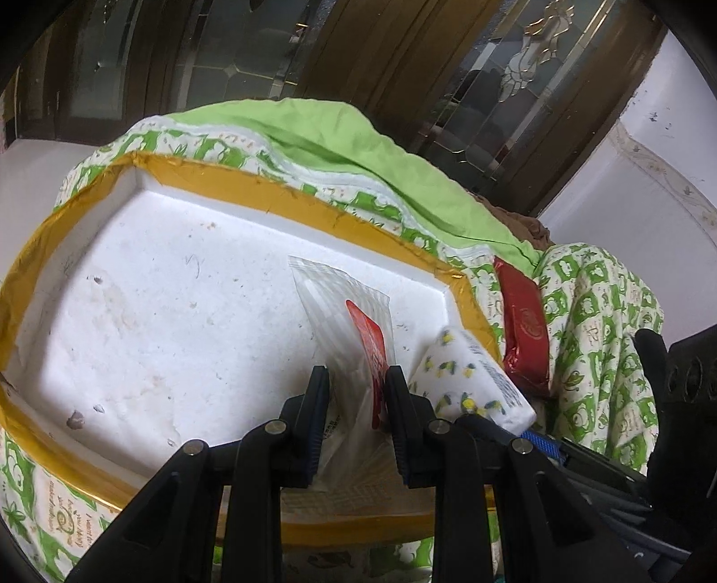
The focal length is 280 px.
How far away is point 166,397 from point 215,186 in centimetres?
14.5

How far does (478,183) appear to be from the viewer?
2.998ft

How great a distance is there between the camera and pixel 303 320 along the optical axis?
0.173m

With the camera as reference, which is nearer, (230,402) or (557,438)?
(230,402)

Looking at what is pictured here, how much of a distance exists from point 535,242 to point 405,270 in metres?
0.420

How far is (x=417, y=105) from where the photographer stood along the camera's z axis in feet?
2.389

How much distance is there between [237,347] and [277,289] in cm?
4.9

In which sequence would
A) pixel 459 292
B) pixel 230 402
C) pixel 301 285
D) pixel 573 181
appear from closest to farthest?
pixel 230 402
pixel 301 285
pixel 459 292
pixel 573 181

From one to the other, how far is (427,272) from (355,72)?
789 millimetres

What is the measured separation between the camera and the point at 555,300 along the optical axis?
0.945ft

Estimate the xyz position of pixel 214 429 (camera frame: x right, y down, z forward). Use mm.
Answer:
(-73, 69, 113)

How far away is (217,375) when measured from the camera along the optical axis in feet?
0.428

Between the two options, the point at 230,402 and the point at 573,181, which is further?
the point at 573,181

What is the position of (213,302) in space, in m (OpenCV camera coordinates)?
(-0.088, 0.006, 0.151)

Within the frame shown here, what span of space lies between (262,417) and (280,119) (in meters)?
0.261

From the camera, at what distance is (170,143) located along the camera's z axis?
0.557 ft

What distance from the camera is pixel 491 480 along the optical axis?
60 millimetres

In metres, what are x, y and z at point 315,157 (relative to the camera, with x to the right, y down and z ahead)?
(-0.039, -0.122, 0.229)

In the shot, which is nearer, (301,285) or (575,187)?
(301,285)

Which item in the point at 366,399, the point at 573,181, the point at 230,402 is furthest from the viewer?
the point at 573,181

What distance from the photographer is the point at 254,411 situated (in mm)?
129

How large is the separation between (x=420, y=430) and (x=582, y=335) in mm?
278

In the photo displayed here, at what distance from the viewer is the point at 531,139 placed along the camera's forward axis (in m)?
0.734
